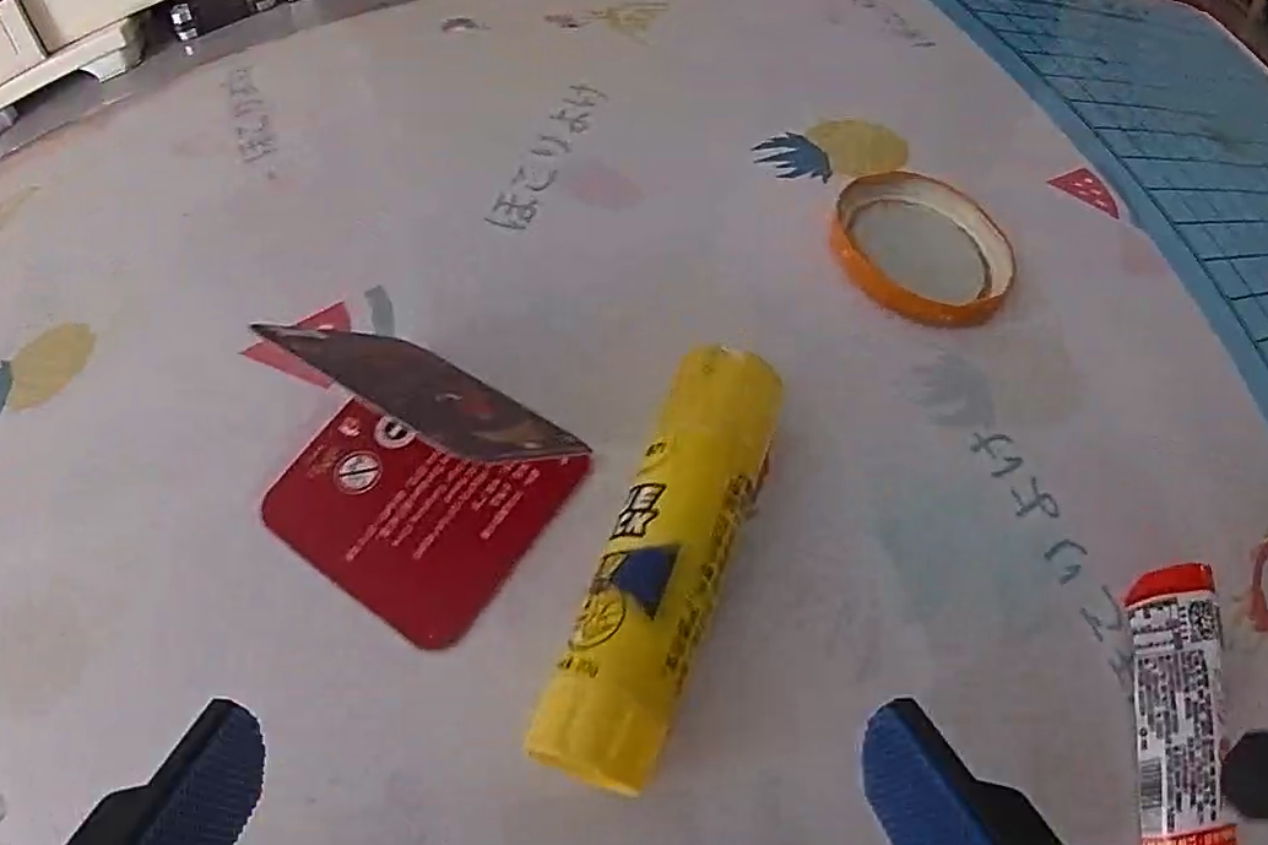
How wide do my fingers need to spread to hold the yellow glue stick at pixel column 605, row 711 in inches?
0.9 in.
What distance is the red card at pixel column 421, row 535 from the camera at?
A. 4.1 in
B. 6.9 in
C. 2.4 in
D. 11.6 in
B.
